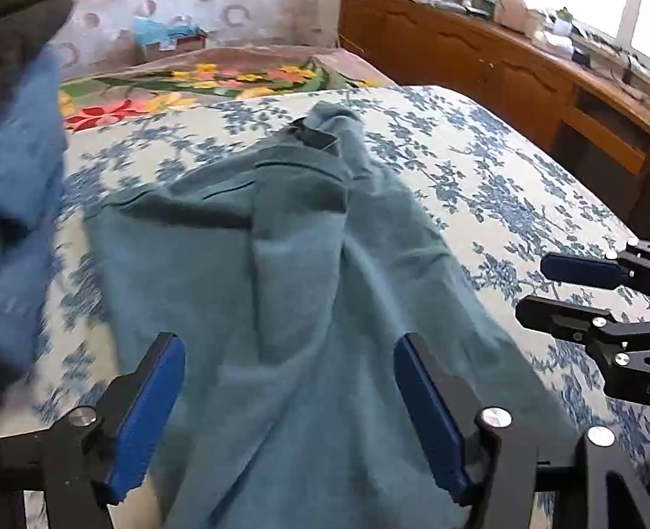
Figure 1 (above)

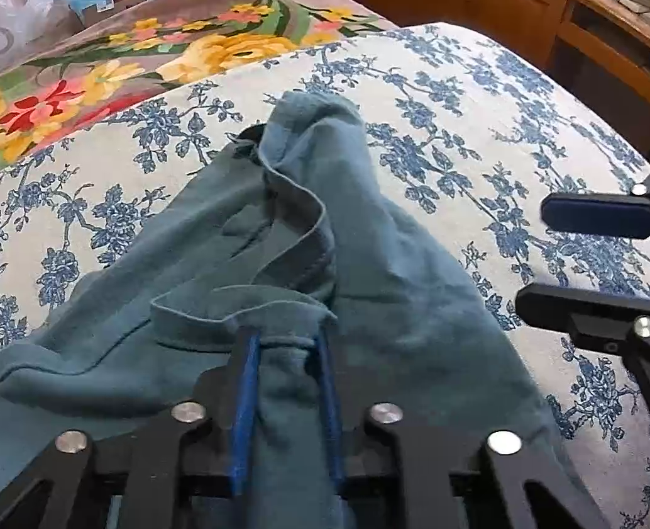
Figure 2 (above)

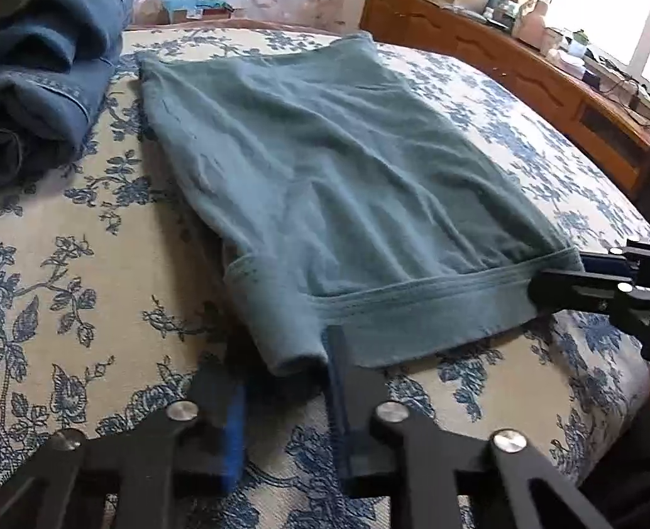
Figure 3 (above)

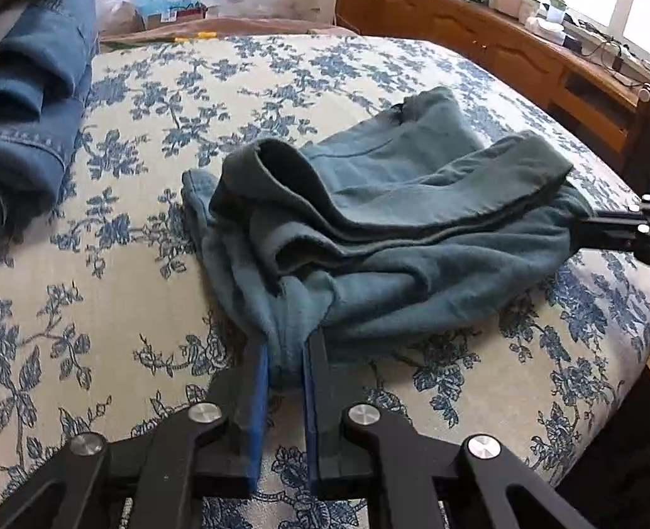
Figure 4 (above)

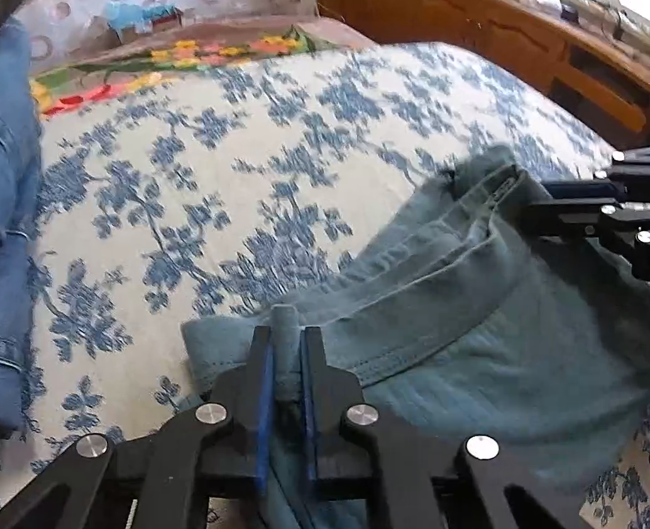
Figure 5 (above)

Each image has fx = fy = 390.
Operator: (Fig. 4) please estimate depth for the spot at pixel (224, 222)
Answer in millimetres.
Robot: around 154 mm
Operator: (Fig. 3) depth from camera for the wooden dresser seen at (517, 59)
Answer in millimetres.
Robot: around 1288 mm
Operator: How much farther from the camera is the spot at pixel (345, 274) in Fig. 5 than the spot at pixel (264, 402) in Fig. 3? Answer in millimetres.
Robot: 59 mm
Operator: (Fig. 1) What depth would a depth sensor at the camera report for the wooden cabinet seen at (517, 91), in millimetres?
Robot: around 1270 mm
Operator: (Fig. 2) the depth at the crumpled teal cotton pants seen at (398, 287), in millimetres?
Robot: around 129 mm
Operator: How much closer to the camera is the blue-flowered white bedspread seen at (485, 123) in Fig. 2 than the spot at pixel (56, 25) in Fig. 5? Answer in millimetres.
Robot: 1012 mm
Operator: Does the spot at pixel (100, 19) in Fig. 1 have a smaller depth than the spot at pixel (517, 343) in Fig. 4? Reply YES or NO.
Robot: NO
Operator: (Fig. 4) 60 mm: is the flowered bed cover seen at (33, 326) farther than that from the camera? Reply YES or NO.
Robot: YES
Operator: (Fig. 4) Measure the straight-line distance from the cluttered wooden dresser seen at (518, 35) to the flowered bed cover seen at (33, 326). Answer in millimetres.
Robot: around 1645 mm
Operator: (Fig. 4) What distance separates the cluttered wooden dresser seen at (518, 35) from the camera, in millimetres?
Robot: around 1182 mm
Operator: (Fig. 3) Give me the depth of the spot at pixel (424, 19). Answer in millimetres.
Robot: around 1655 mm
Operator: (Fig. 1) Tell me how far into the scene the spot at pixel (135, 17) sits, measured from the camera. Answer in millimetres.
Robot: around 1486 mm
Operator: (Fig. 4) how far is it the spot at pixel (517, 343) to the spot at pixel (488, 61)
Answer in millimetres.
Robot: around 1581 mm
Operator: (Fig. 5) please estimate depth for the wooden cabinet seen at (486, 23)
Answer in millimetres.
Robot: around 1199 mm
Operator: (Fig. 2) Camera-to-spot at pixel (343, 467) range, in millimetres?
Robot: around 71 mm
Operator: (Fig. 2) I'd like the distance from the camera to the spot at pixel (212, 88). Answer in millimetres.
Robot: around 232 mm
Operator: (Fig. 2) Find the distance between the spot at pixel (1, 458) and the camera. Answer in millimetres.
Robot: around 99 mm
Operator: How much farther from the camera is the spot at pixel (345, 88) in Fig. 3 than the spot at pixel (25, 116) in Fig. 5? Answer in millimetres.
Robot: 117 mm
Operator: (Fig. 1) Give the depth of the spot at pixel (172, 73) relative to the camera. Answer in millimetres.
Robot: around 1087 mm
